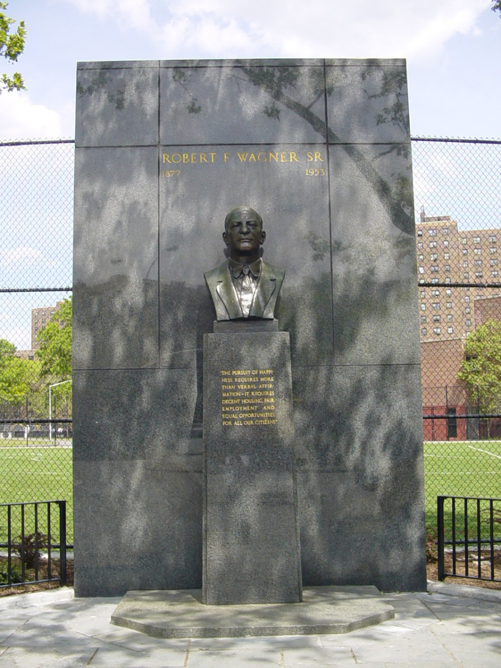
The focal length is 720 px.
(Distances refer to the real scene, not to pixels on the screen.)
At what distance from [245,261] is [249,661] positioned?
394cm

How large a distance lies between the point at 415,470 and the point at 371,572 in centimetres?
121

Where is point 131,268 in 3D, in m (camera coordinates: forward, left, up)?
(8.07, 1.33, 0.74)

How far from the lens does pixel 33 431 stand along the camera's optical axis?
1523cm

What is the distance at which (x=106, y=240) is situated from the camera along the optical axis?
319 inches

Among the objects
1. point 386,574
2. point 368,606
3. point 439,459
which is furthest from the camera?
point 439,459

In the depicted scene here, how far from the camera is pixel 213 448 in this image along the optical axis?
7.00 meters

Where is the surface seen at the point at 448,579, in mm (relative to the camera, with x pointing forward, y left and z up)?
(8102, -2231, -2765)

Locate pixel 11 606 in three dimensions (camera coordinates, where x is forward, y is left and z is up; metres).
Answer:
(7.14, 2.37, -2.71)

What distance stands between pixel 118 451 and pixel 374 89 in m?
5.05

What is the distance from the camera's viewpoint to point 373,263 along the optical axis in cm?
817

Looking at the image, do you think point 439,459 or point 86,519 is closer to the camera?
point 86,519

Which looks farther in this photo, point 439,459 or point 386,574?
point 439,459

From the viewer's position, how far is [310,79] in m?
8.33

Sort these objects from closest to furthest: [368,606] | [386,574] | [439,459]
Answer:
[368,606], [386,574], [439,459]

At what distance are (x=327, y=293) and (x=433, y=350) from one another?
20.1 meters

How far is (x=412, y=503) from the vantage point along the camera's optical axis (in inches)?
311

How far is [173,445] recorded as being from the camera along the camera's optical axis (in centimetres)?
782

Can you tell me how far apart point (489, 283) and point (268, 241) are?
11.4 feet

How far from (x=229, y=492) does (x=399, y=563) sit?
7.36 feet

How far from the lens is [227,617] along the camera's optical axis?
20.8 ft

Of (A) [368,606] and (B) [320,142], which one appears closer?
(A) [368,606]

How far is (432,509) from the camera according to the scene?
580 inches
